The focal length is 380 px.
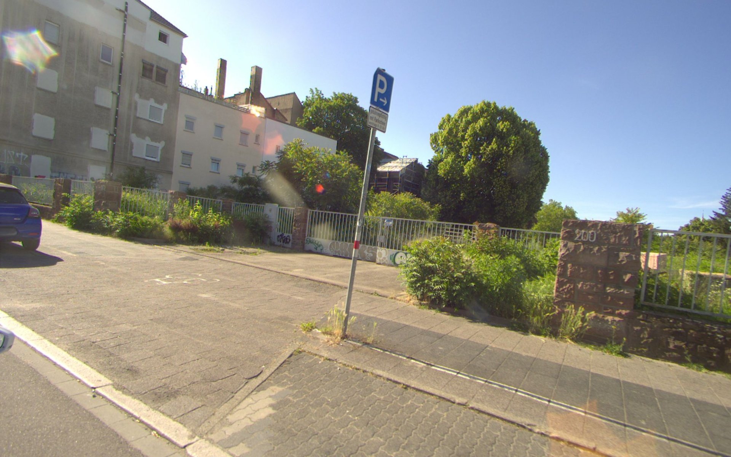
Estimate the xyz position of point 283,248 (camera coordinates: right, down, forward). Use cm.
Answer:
(-334, 38, 1507)

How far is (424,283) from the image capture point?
23.3 ft

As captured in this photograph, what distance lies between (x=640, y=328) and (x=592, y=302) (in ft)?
2.18

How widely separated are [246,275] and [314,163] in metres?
11.9

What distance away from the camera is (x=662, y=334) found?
5225mm

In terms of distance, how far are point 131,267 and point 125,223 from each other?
533cm

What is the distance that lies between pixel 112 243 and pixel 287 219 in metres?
6.15

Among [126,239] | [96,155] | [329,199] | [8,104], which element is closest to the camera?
[126,239]

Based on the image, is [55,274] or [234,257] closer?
[55,274]

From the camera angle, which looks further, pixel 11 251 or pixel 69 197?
pixel 69 197

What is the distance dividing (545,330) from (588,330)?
59 centimetres

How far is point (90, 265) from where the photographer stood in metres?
7.81

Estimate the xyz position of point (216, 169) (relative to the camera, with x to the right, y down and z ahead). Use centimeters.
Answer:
(-1720, -758, 4272)

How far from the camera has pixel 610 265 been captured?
18.2 ft

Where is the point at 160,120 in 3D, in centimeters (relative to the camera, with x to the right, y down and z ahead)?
(-2069, -1135, 3765)

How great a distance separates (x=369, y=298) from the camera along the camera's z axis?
7411 mm

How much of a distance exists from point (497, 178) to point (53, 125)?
4341 centimetres

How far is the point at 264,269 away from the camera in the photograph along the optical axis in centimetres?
940

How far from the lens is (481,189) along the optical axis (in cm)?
4852

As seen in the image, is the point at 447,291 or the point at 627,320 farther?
the point at 447,291

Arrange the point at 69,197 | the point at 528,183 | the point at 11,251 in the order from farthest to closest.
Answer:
the point at 528,183, the point at 69,197, the point at 11,251

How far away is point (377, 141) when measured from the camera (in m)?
4.54

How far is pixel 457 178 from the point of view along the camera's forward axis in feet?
166
